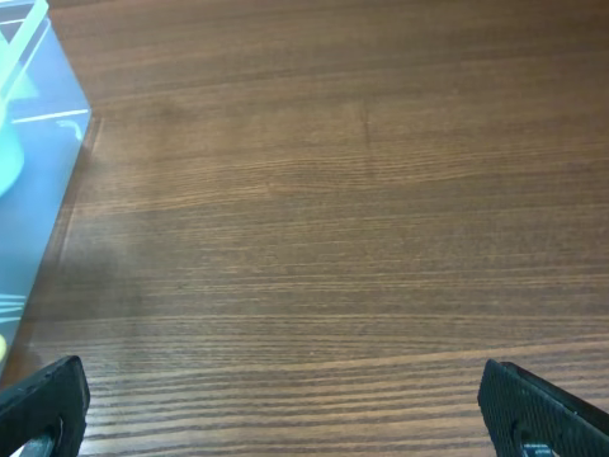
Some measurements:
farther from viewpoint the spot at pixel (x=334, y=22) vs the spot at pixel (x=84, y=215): The spot at pixel (x=334, y=22)
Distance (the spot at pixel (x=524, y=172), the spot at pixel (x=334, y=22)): 26.7 cm
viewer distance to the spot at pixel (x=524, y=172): 28.4 cm
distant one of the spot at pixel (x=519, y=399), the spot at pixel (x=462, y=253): The spot at pixel (x=462, y=253)
